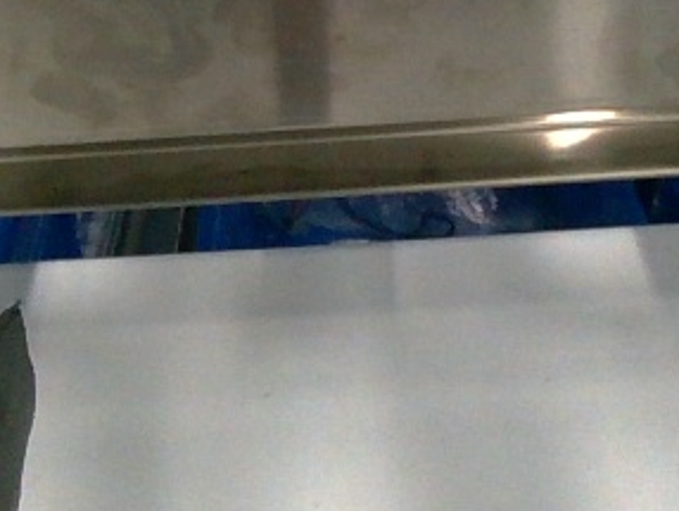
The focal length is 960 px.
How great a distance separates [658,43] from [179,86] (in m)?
0.145

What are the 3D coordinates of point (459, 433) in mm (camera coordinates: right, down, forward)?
(44, 65, 361)

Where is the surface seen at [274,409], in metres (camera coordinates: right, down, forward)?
(-0.025, 0.058, 0.370)

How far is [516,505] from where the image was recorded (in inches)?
13.54

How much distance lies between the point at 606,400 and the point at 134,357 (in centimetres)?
18.4

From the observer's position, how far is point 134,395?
37.7 centimetres

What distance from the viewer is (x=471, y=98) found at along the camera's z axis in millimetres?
298

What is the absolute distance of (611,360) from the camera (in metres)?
0.377

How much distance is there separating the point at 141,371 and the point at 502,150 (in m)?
0.169

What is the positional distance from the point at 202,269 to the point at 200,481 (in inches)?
3.75

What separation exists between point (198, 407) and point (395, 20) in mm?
174

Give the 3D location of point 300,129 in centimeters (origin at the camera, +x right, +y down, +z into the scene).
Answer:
(-1.3, -4.1, 30.6)

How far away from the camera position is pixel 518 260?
16.05 inches

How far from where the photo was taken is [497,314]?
0.392 m

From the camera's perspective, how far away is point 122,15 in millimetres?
270

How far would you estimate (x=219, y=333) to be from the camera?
392 millimetres

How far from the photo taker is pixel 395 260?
1.345ft

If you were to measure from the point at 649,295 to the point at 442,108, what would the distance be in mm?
147
